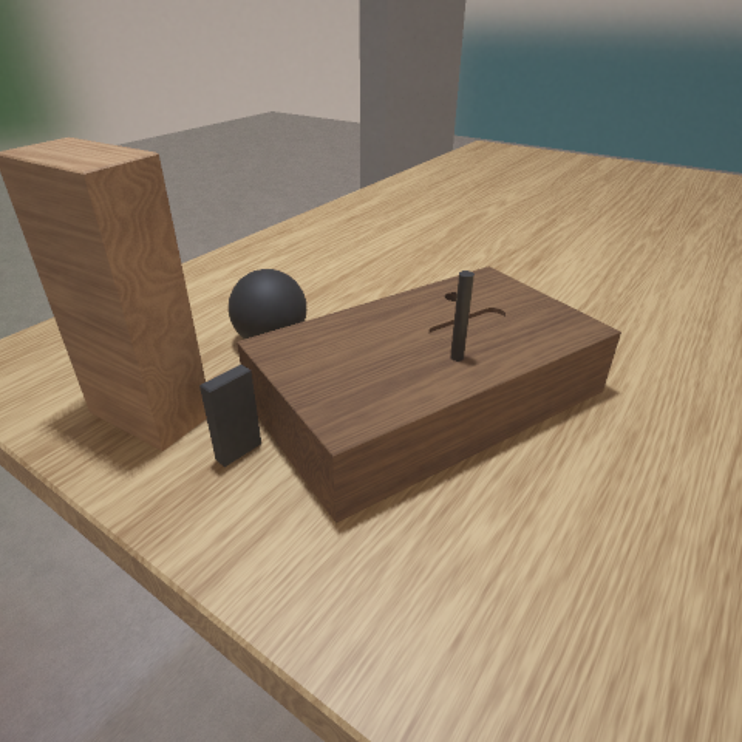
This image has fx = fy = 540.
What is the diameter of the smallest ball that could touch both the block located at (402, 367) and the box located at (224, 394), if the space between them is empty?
Roughly 0.008 meters

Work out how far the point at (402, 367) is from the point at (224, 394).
Roughly 0.097 meters

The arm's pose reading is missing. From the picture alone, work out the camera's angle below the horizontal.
Roughly 35°

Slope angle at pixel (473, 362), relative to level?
Roughly 1°

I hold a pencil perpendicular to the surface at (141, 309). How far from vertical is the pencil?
Roughly 90°

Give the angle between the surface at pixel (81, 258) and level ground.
Roughly 90°

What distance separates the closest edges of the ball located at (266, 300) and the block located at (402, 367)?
Roughly 0.031 meters

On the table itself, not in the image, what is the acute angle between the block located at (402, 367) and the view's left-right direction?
Roughly 33°

